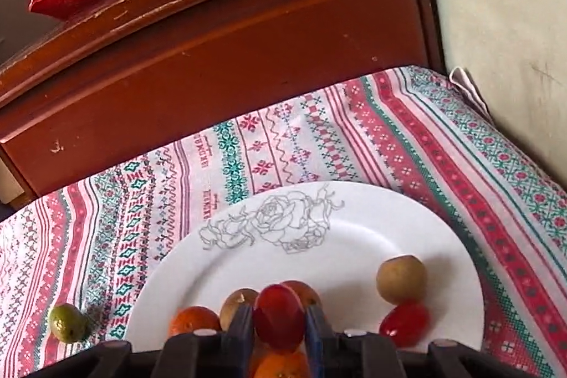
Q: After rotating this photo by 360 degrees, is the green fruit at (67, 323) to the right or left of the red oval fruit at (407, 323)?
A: left
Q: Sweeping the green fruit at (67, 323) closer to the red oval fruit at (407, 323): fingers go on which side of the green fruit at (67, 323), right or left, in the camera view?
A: left
